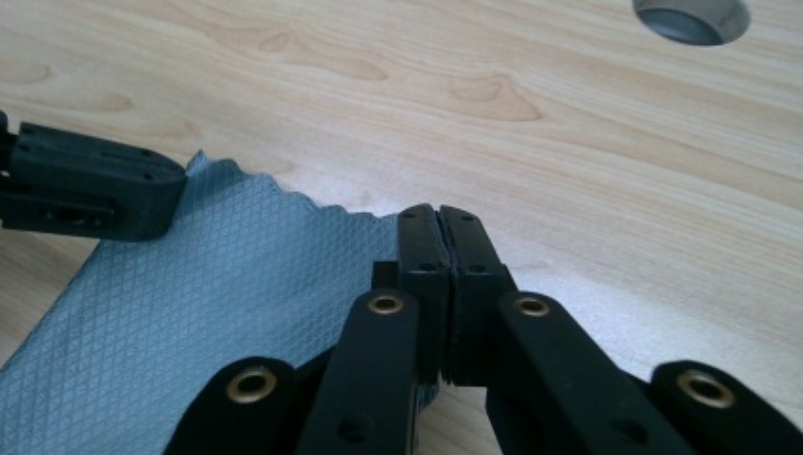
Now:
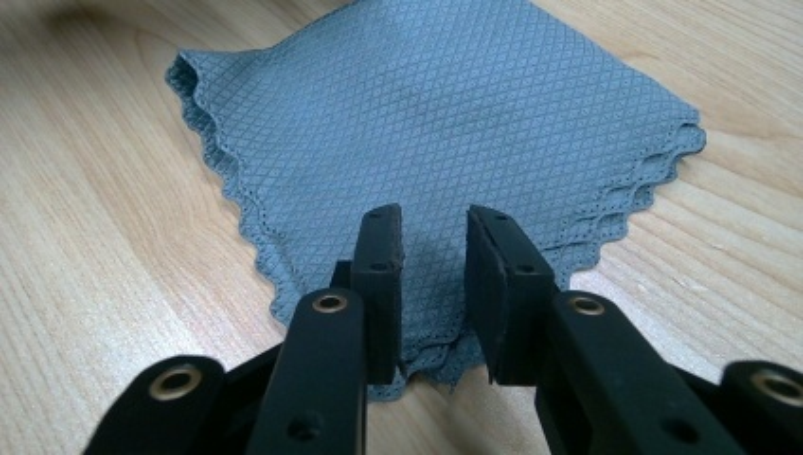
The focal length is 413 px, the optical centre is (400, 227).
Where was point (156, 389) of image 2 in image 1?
on the gripper
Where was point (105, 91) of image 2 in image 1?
out of view
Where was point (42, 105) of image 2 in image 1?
out of view
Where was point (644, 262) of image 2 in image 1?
out of view
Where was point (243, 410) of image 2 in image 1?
on the gripper
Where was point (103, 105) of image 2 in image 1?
out of view
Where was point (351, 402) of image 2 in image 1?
on the gripper
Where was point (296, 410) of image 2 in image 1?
on the gripper
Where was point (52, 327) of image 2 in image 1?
out of view
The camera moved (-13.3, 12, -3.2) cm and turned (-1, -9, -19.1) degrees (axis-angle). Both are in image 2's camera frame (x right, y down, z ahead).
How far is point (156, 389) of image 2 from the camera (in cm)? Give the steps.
Match in image 1: it moves with the camera, so can't triangulate
Depth ≈ 5.5 cm
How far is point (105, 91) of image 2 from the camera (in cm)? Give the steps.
Match in image 1: out of view, so can't triangulate
Depth ≈ 15.2 cm
